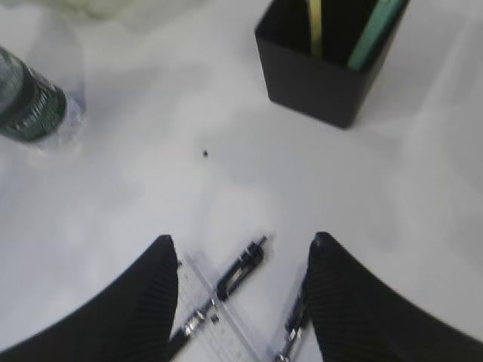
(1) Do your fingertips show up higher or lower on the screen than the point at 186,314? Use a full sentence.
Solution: The fingertips are higher in the picture.
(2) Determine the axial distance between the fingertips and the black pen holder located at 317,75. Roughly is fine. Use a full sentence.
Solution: Projected onto the approach axis, the distance from the fingertips to the black pen holder located at 317,75 comes to 131mm.
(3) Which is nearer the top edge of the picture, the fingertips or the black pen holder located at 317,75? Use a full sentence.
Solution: The black pen holder located at 317,75 is closer to the top edge than the fingertips.
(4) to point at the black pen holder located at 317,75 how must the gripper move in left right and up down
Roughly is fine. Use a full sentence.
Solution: The lateral and vertical move bringing the gripper in line with the black pen holder located at 317,75 is 51mm to the right and 30mm up.
